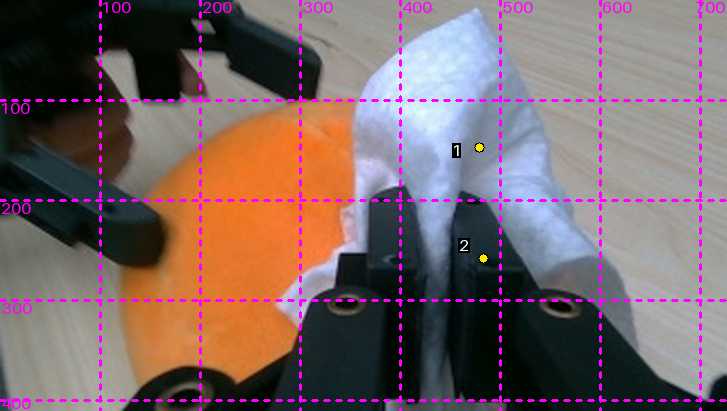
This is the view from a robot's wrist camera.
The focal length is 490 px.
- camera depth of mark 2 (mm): 74
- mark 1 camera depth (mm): 109
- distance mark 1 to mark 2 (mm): 41
